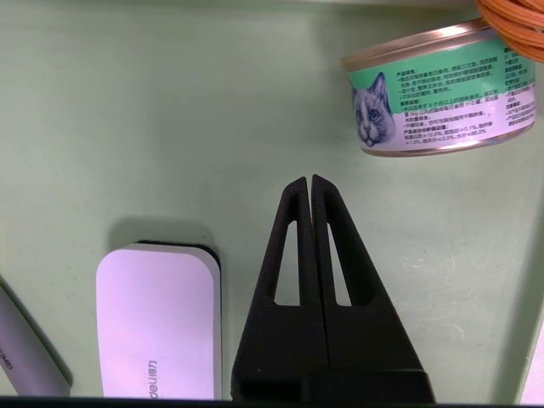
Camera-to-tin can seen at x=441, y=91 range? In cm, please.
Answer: 11.0 centimeters
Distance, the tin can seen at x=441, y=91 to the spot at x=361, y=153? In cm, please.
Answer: 6.9 centimeters
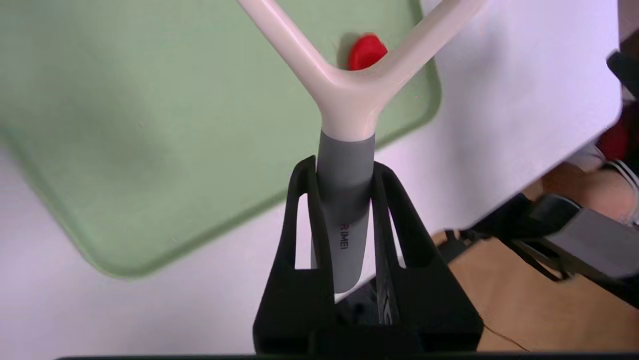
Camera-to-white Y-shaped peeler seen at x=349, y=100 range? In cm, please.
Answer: 9.5 centimeters
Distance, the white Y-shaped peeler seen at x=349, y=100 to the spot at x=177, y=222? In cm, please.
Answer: 23.7 centimeters
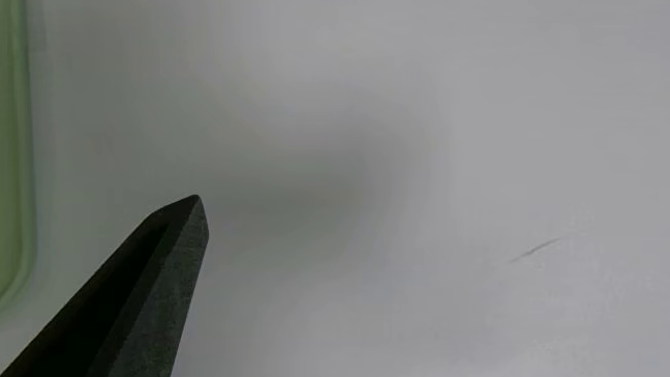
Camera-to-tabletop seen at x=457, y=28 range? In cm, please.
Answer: 28.8 centimeters
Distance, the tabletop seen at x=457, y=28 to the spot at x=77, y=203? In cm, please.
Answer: 17.0 centimeters
